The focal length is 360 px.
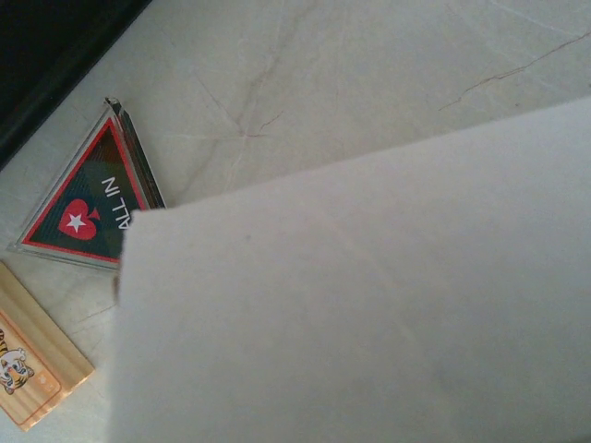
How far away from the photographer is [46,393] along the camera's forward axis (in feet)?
0.428

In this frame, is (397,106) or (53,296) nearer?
(397,106)

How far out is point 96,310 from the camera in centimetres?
14.1

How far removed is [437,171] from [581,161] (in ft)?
0.139

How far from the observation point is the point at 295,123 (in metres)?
0.124

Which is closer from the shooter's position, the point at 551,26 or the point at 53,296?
the point at 551,26

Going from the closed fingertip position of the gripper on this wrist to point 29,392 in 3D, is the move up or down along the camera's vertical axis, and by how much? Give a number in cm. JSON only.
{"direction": "down", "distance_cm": 2.7}

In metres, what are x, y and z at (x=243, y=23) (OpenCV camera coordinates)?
(-0.016, -0.068, 0.123)

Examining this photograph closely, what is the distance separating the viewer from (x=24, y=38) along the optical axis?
106 millimetres

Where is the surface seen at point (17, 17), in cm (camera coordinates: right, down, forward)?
(-7.5, -5.7, 9.9)

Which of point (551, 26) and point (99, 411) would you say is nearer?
point (551, 26)

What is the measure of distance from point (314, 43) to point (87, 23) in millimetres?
76

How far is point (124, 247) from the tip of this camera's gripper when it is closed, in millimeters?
70

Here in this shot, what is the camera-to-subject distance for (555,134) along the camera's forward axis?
112 mm

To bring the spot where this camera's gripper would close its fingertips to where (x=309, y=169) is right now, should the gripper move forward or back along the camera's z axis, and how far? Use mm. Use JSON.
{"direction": "forward", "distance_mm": 32}

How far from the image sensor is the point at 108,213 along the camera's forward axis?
12.8cm

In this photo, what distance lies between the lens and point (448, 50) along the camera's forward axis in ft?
0.378

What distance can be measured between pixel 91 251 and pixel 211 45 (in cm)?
8.5

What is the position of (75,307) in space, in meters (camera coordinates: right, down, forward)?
(-0.085, 0.034, 0.142)

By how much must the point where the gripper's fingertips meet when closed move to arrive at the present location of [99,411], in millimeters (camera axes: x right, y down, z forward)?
(-78, 41, 53)

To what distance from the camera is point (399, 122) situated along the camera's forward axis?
0.392ft

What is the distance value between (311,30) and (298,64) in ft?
0.038

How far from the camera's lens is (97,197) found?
128mm

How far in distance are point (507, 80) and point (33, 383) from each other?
0.193 meters
